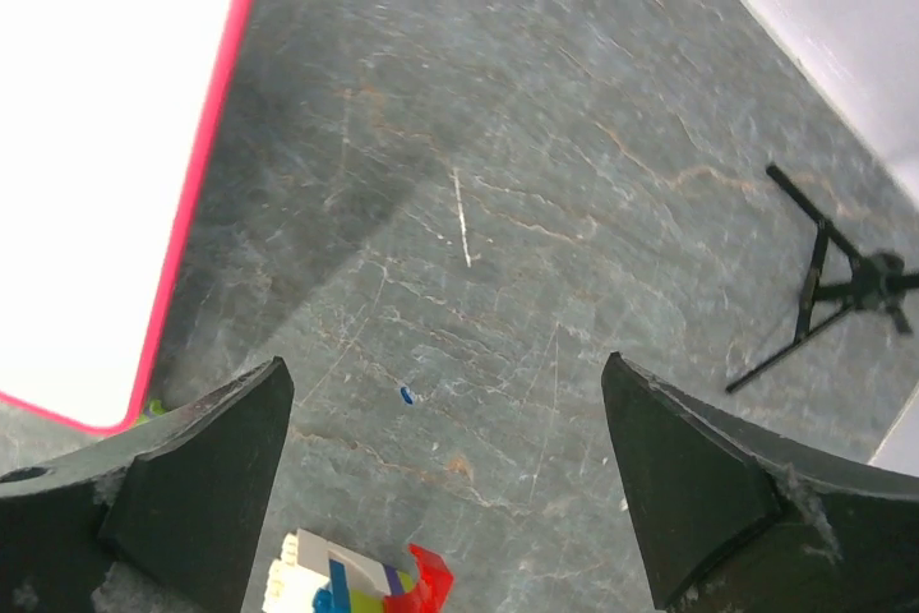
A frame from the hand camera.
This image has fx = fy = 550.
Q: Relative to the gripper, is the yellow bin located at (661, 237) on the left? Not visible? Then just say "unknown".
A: unknown
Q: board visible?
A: Yep
